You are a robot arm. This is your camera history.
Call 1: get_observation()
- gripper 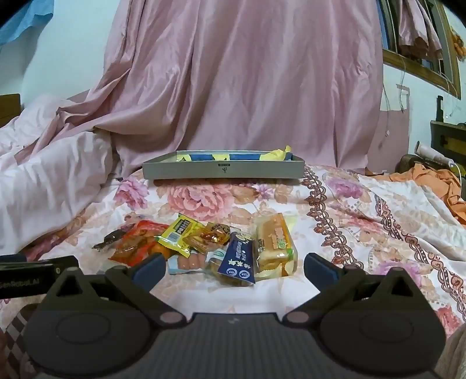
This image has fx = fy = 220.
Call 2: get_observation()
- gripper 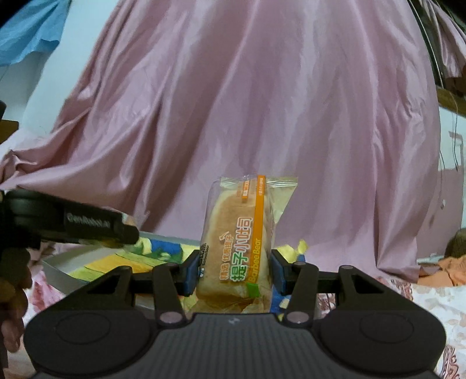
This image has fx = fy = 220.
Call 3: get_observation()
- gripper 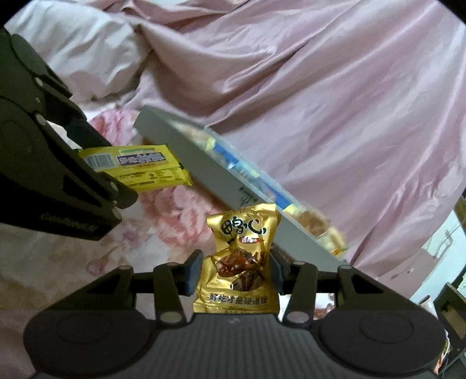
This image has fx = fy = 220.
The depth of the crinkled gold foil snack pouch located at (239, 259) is 13.1 cm.
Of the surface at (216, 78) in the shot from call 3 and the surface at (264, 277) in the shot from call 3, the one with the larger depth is the surface at (216, 78) in the shot from call 3.
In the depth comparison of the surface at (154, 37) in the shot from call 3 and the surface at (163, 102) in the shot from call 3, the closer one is the surface at (154, 37) in the shot from call 3.
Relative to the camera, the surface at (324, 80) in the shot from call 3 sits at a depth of 53.3 cm.
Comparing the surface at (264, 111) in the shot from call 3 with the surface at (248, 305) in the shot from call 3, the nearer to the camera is the surface at (248, 305) in the shot from call 3.
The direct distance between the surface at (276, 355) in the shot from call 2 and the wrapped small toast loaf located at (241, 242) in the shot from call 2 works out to 9.0 cm.
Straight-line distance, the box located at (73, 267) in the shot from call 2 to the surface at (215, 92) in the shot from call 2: 51.2 cm.
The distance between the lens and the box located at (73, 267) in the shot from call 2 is 26.2 cm.
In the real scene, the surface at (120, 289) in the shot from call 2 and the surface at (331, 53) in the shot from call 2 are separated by 56.5 cm, point to point.
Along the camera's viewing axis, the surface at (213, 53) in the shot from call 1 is 59.6 cm out.
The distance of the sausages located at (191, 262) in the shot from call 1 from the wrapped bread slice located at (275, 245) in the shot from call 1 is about 12.3 cm.
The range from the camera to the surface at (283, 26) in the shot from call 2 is 40.5 cm.
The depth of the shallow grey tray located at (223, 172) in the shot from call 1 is 43.3 cm.
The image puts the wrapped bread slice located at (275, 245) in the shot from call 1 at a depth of 28.0 cm.
